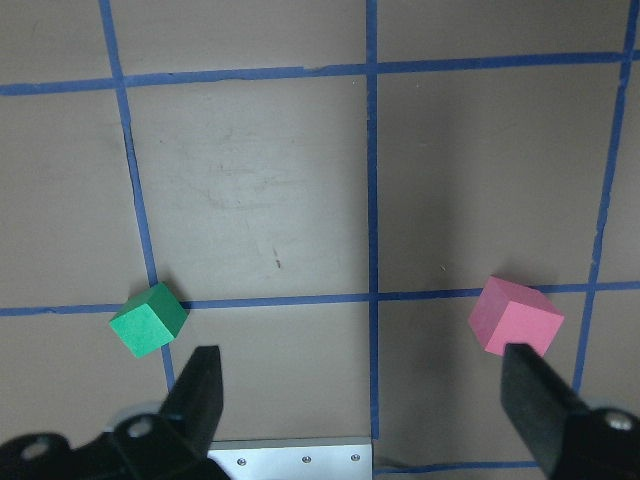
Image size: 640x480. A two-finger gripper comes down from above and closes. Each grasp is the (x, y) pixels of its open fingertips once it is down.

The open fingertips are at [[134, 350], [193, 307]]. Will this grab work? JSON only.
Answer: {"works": true}

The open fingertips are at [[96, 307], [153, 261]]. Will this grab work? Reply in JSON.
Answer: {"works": false, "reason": "slips"}

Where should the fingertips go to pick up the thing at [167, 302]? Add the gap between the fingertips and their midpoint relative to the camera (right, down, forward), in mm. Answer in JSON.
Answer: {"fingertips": [[113, 302], [188, 334]], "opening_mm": 84, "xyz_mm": [-187, 85, 496]}

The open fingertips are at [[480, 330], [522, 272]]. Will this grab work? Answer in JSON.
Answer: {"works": false, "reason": "finger_hits_object"}

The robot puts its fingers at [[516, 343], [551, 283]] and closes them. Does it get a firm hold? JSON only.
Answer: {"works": true}

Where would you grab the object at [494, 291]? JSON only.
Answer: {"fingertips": [[476, 343], [550, 294]]}

